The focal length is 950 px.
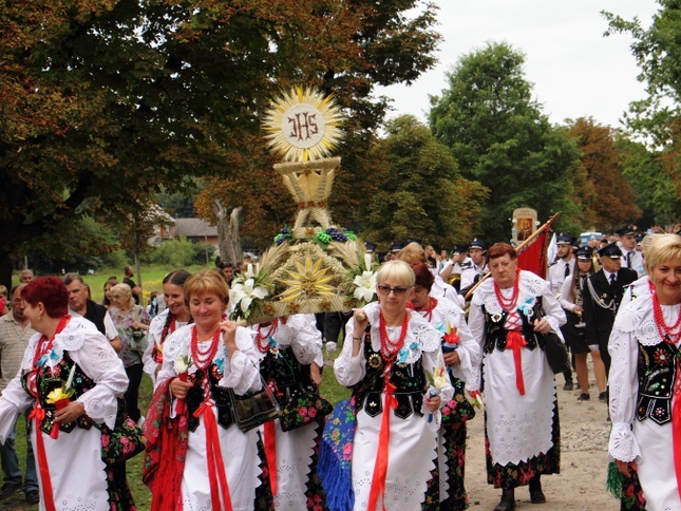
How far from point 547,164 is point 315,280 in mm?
55211

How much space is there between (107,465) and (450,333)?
2533 millimetres

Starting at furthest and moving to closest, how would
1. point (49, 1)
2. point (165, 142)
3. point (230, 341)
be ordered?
point (165, 142), point (49, 1), point (230, 341)

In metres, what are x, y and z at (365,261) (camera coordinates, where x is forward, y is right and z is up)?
(6.86, 0.18, -0.04)

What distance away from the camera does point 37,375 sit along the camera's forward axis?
6.00 m

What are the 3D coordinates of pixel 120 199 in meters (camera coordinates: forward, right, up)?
(18.29, -4.21, 1.08)

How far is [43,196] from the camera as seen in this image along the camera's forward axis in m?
16.6

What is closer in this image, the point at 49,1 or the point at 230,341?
the point at 230,341

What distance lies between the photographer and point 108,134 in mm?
16903

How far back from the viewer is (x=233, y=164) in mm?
19463

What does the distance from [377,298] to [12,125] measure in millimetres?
7811

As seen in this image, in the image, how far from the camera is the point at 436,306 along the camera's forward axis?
7.11 metres

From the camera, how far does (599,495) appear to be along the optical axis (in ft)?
27.8

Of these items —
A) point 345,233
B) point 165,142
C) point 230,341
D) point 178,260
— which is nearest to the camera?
point 230,341

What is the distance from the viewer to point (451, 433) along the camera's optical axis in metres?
7.06

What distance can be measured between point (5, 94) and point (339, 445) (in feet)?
28.3

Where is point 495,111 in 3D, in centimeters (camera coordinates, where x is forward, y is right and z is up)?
(6150, 1011, 939)

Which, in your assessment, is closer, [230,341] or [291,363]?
[230,341]

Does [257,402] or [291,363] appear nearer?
[257,402]

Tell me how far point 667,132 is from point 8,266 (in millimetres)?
31640

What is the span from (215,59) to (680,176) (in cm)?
3378

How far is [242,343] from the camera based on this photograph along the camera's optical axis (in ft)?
19.4

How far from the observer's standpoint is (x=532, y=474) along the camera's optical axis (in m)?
8.35
